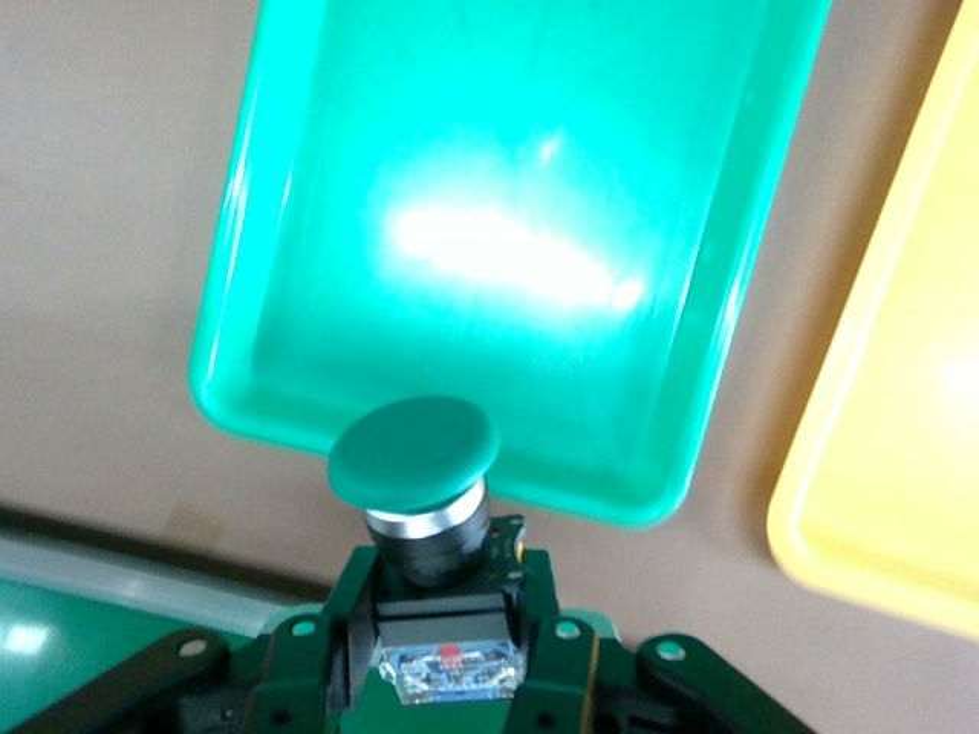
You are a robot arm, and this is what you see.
[request] Tell which is farther away: the green tray located at [497, 205] or the green button located at [416, 451].
1. the green button 2. the green tray
[reply] 2. the green tray
[request] gripper aperture needed for the green button located at [416, 451]?
1. 9.7 centimetres 2. 2.5 centimetres 3. 6.2 centimetres 4. 3.9 centimetres
[reply] 4. 3.9 centimetres
[request] Let me know the depth of the yellow tray located at [875, 503].
1. 32.2 centimetres 2. 58.2 centimetres
[reply] 1. 32.2 centimetres
